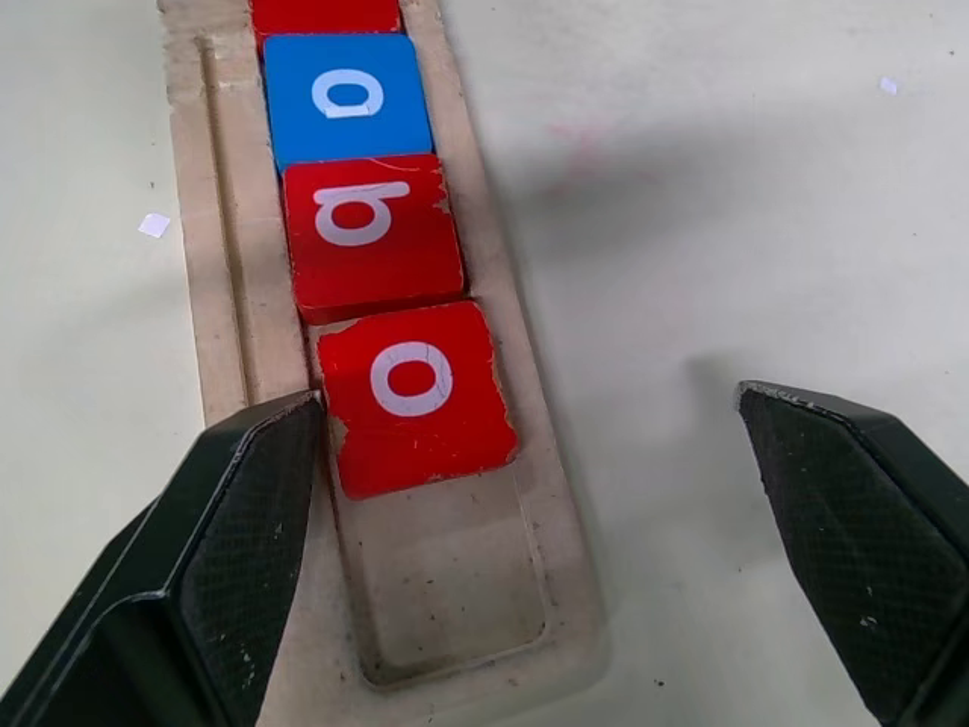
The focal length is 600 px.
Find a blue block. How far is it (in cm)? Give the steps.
Location: (344, 94)
Endpoints: (268, 104), (419, 85)
Apparent size = √((419 - 268)² + (104 - 85)²) = 152 px
Actual size ≈ 3.2 cm
Distance = focal length · actual size / apparent size = 600 · 3.2 / 152 = 12.6 cm
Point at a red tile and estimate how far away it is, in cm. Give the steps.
Location: (418, 409)
Endpoints: (396, 313), (433, 481)
Apparent size = √((433 - 396)² + (481 - 313)²) = 172 px
Actual size ≈ 3.1 cm
Distance = focal length · actual size / apparent size = 600 · 3.1 / 172 = 10.8 cm
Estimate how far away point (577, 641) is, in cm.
10.8
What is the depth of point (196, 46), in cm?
13.1
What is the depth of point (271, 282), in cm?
11.8
